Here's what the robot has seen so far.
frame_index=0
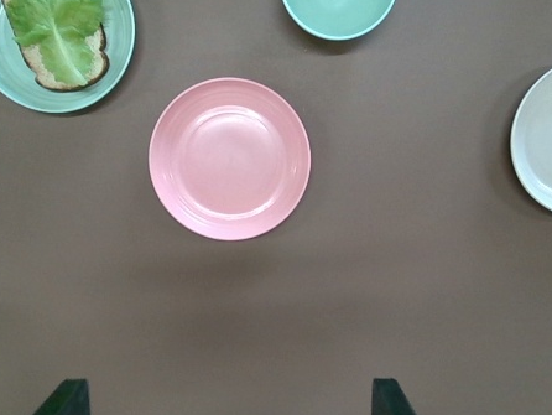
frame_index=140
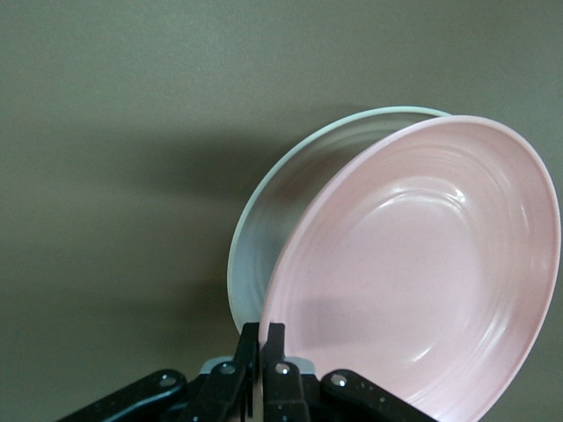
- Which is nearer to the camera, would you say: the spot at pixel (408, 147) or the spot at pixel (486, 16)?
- the spot at pixel (408, 147)
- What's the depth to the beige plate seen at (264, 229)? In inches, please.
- 7.9in
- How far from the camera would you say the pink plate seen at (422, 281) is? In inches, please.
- 8.0in
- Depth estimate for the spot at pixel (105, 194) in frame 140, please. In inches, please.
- 7.4in
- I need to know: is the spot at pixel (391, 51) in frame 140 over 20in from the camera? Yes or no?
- no
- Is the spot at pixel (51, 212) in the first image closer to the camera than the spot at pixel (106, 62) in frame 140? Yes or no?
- no
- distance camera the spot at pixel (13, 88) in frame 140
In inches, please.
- 6.5in
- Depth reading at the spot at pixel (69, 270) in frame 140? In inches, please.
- 7.8in
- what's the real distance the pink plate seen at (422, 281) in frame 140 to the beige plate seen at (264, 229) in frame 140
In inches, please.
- 3.9in
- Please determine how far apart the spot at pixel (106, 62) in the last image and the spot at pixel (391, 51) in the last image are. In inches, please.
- 6.0in
